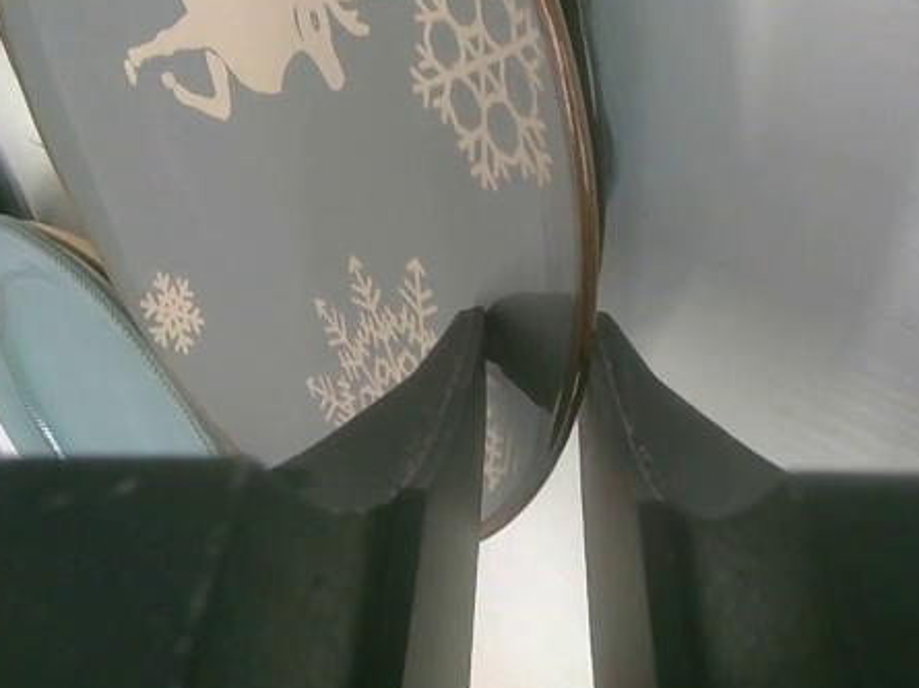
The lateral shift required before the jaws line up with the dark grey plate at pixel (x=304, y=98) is 5 centimeters to the left.
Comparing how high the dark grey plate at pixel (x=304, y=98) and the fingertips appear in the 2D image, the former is higher.
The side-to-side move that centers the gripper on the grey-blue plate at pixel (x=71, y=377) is 20 centimeters to the left.
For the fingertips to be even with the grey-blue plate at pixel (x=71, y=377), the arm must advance 9 centimeters.
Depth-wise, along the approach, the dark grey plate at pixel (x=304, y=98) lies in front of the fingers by 5 centimeters.
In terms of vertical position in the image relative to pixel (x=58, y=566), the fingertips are further up.
